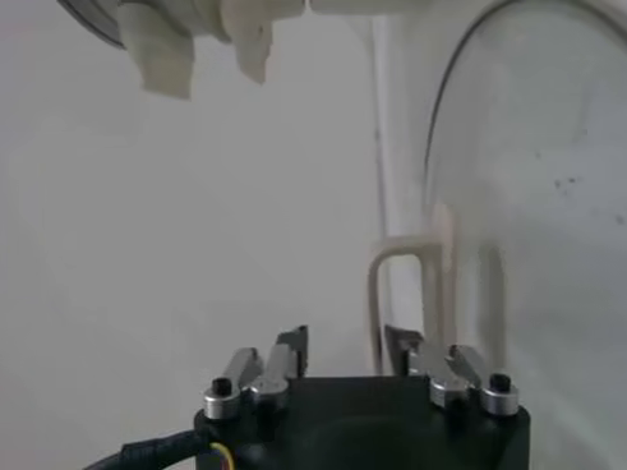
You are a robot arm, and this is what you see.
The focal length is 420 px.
Input: Tell me the distance from the camera to the point at 614,144. [cm] Answer in JSON.
Output: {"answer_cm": 13.3}
Input: The point at 528,371 or the point at 147,142: which one is nearer the camera? Answer in JSON.
Output: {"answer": "point at 528,371"}
Input: Estimate the distance that separates the point at 125,128 and the point at 261,184. [cm] Answer in JSON.
Output: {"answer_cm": 20.9}
Input: I need the actual distance from the point at 305,111 to the point at 528,371, not the on-screen one. [cm] Answer in JSON.
Output: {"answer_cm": 47.8}
Input: distance from camera to the point at 261,184 in cm? Answer in JSON.
Output: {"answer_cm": 62.0}
Input: how far apart the point at 296,63 and the point at 614,144
[cm] Answer in JSON.
Output: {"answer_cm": 51.6}
Input: Tell me the distance from the viewpoint to the point at 296,63. [cm] Answer in JSON.
Output: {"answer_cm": 58.8}
